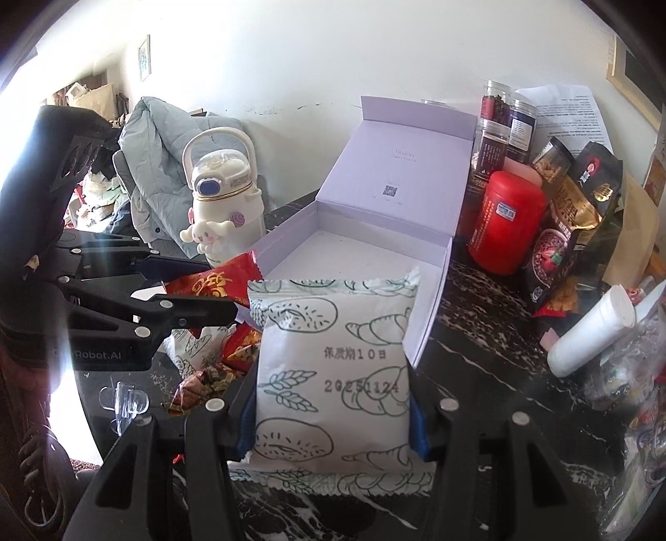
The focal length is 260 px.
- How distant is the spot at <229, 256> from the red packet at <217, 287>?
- About 0.184 m, straight-line.
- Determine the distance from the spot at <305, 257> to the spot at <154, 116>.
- They're about 0.795 m apart.
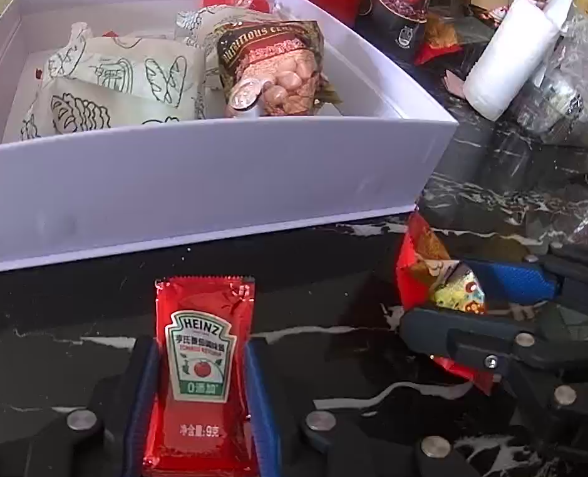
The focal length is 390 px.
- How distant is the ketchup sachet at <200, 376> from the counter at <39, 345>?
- About 0.059 m, straight-line.
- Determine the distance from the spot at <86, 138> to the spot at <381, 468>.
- They're about 0.117 m apart.
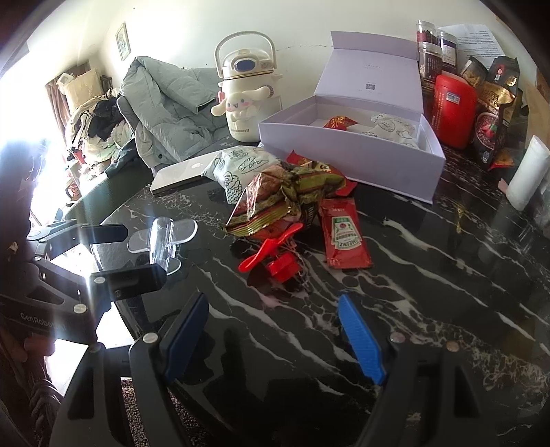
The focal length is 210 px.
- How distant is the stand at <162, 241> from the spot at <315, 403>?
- About 0.175 m, straight-line.
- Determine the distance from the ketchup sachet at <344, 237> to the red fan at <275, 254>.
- They're about 0.061 m apart.
